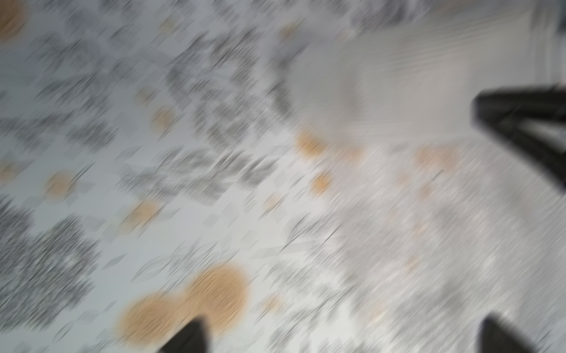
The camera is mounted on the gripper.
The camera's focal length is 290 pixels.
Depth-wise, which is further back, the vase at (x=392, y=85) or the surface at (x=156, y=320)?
The surface at (x=156, y=320).
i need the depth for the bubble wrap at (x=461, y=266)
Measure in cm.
33.1 cm.
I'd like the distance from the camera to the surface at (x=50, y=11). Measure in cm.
21.6 cm.
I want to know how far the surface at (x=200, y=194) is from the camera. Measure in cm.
23.8 cm.
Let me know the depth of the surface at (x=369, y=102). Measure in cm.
19.3 cm.
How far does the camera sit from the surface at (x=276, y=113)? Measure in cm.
26.4 cm.
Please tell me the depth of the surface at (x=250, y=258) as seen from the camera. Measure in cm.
24.7 cm.
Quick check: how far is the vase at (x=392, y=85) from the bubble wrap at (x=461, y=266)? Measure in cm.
26.9 cm.
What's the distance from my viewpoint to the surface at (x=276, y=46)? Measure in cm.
26.9 cm.
